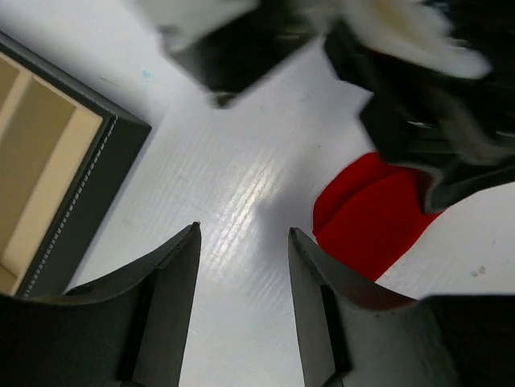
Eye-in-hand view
Which direction, left or right, aligns the end effector with the red sock @ column 368, row 219?
Options: left | right
Answer: right
Give the along-axis distance from the fingertip plane to the red sock @ column 368, row 219.
Options: 5.6 cm | 2.7 cm
Answer: 2.7 cm
